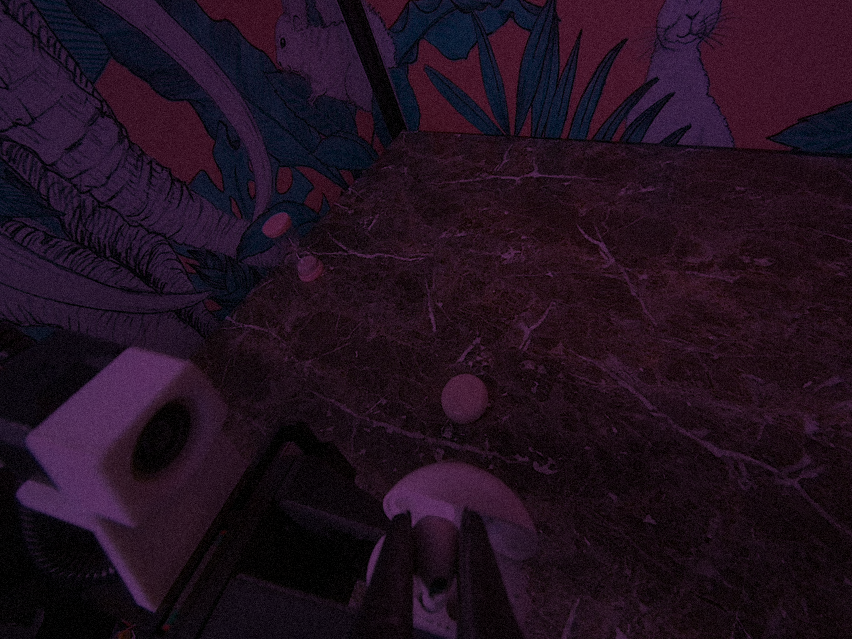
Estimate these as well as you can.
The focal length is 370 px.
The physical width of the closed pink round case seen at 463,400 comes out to 2 inches.
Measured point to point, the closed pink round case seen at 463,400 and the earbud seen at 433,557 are 12 inches apart.
